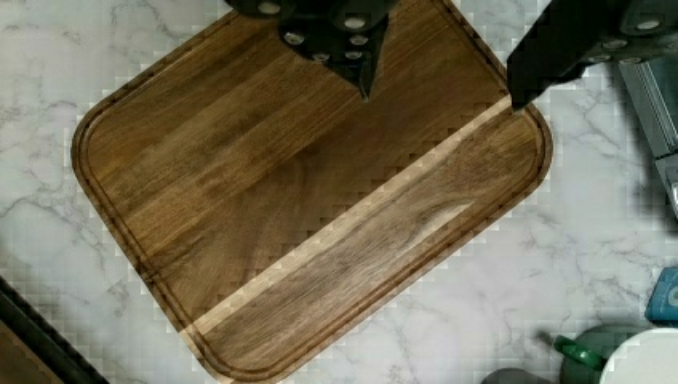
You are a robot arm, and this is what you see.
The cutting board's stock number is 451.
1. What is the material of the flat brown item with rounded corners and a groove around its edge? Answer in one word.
Wood
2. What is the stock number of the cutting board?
The cutting board's stock number is 451.
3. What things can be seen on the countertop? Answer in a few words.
Cutting board, green-handled item, blue object, metallic object
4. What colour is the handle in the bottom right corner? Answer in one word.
Green
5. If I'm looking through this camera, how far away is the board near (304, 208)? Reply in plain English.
About 46.4 centimetres.
